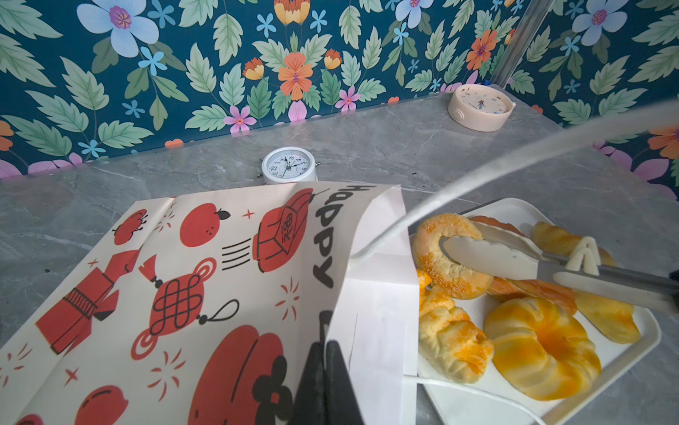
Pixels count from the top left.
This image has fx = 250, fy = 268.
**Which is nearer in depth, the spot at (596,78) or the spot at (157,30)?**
The spot at (157,30)

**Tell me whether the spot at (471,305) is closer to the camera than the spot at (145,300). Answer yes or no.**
No

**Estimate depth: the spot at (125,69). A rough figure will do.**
Around 368 mm

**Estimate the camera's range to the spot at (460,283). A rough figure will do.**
Around 277 mm

